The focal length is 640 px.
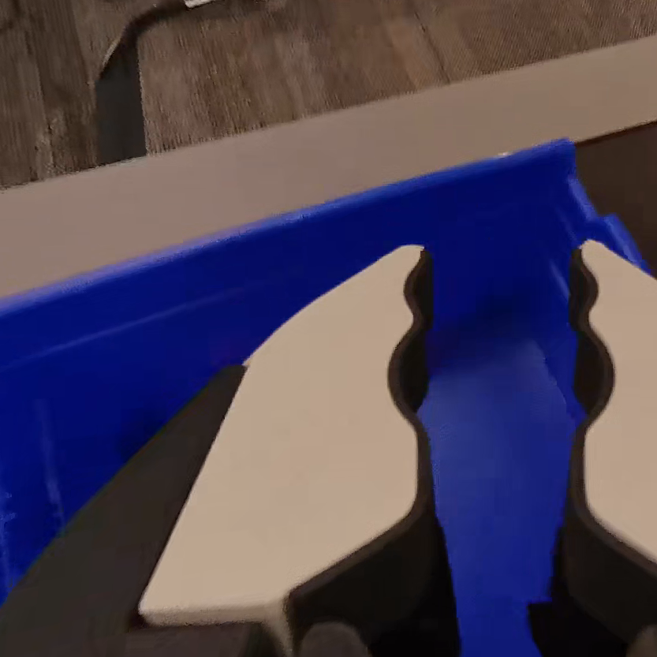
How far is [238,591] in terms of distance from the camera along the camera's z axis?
6.9cm

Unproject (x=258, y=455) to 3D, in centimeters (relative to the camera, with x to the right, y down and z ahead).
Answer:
(-0.7, 1.5, 8.4)

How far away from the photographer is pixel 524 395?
278 millimetres

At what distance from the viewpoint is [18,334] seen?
226mm

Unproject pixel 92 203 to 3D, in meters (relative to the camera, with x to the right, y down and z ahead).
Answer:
(-0.109, -0.064, 0.359)

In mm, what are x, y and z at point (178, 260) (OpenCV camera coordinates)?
(-42, -22, 218)

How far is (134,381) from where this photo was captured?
0.27m

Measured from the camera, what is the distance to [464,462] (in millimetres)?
272

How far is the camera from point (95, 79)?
4.577 feet

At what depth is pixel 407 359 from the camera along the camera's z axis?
3.88 inches

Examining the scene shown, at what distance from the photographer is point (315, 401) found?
0.296 ft

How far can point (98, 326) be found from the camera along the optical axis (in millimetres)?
234
